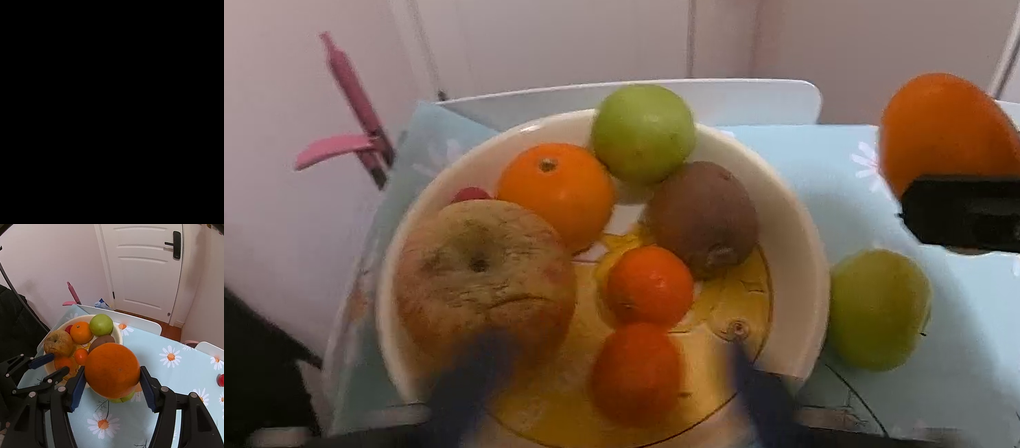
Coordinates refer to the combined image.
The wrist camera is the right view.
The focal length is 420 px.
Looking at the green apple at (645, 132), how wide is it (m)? 0.05 meters
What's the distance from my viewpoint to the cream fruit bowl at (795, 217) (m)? 0.18 meters
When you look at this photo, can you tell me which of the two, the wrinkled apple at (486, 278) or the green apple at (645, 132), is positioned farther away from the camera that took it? the green apple
